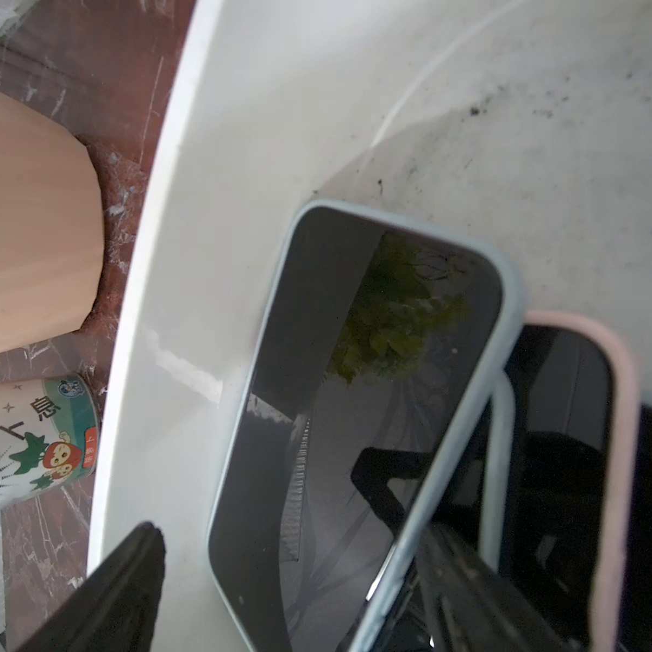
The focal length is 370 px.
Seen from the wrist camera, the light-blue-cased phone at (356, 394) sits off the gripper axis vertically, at 2.5 centimeters up.
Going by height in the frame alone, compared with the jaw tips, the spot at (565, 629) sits lower.
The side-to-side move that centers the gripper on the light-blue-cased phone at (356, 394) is 1.8 centimeters to the right.
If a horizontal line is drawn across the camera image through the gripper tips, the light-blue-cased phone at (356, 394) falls above it.
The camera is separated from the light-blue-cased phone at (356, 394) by 10.6 centimeters.
